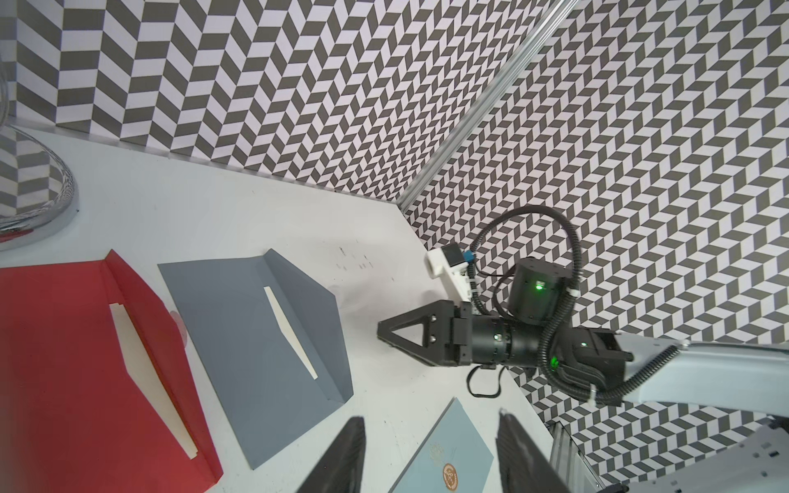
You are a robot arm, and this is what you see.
- gripper line-up move for the sealed light blue envelope at <448, 453>: right 4.4cm; down 33.0cm
- the grey envelope at <256, 342> lateral displacement from the jaws: left 18.9cm
- the sealed light blue envelope at <448, 453> ahead of fingertips along the tool axis: 18.4cm
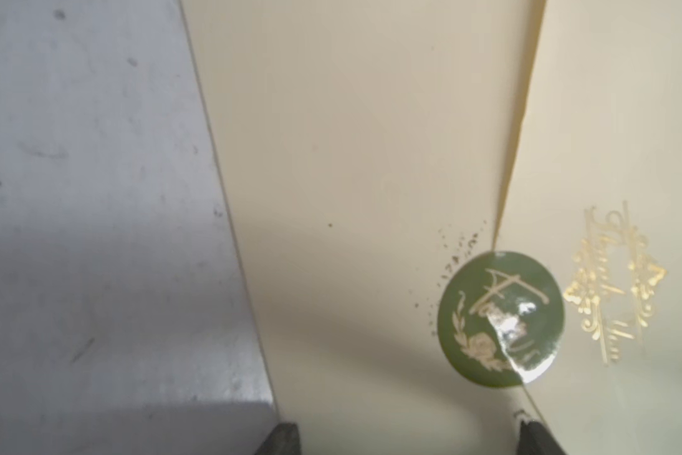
- gripper line-up move for the round green sticker: right 2.6cm; up 2.0cm
- the round green sticker ahead of fingertips along the tool axis: 1.3cm
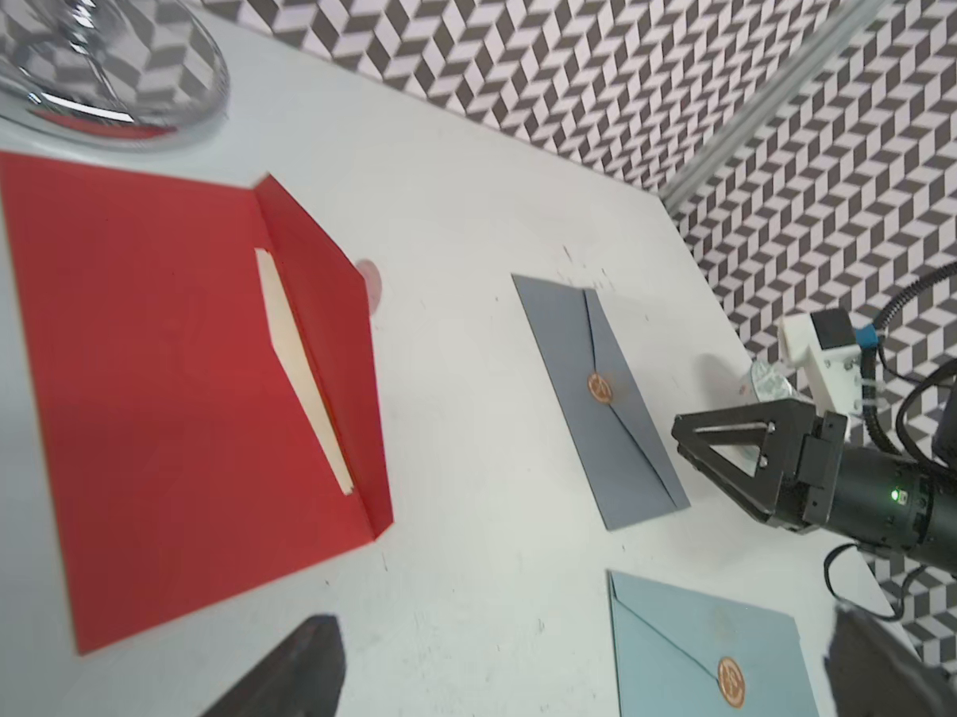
- the cream card ahead of fingertips along the tool axis: 19.9cm
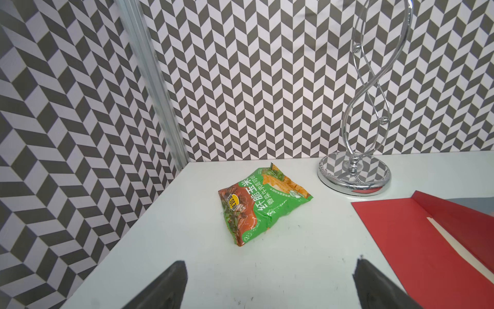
- the red envelope at <428, 235> ahead of fingertips along the tool axis: 12.4cm
